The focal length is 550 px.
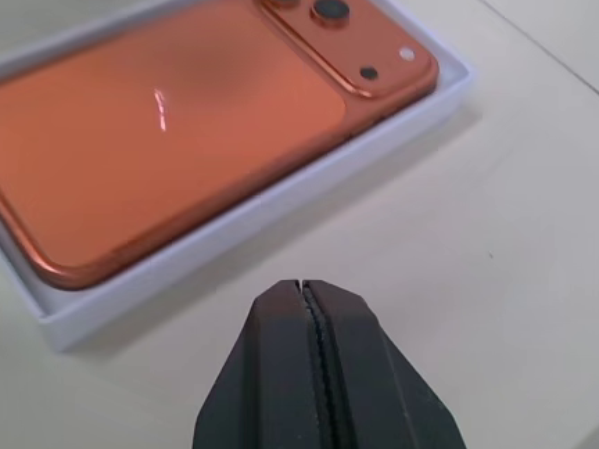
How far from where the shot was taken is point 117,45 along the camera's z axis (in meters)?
0.20

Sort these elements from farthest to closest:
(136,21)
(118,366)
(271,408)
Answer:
(136,21) → (118,366) → (271,408)

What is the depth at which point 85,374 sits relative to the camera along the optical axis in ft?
0.45

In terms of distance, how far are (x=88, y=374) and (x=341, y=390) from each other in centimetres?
9.7

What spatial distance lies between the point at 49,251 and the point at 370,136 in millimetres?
111

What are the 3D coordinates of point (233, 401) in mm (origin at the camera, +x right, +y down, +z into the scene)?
(-8, 22, 66)

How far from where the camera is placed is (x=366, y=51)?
0.702 ft

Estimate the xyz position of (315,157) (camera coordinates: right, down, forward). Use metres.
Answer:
(0.005, -0.023, 0.189)

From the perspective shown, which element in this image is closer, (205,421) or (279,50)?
(205,421)

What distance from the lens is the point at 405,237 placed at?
18.2 cm

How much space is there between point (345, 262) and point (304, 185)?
0.03 metres

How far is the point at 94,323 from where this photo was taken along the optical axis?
144mm

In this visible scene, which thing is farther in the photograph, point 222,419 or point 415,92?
point 415,92

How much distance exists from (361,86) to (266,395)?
158mm

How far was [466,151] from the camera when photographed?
0.20 metres

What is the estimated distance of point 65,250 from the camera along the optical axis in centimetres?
14.6

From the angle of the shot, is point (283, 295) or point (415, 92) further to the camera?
point (415, 92)

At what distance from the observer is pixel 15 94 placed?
0.577 ft

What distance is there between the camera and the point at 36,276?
14.6cm

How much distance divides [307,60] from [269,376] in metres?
0.16

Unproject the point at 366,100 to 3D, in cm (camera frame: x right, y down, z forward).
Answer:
(2.4, -4.4, 20.3)

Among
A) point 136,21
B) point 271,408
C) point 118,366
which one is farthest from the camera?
point 136,21

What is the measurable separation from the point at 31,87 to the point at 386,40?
132 mm
